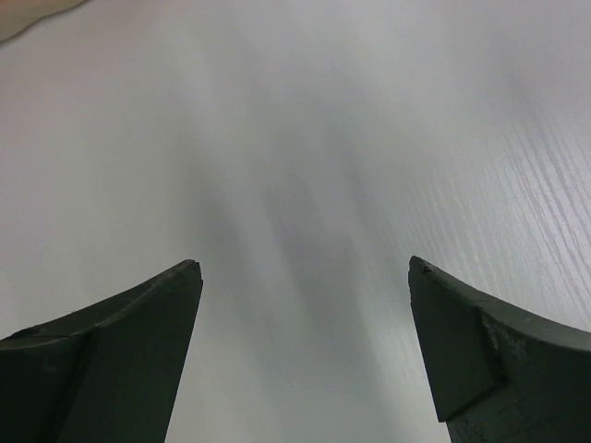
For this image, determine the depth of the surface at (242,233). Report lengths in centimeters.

21 centimeters.

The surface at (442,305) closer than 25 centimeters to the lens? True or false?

True.

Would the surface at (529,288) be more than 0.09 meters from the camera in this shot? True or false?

True.

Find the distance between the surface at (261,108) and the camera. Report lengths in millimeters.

207 millimeters.

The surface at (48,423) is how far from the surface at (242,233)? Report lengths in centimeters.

15 centimeters.

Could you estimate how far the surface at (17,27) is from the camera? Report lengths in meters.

0.23 meters.

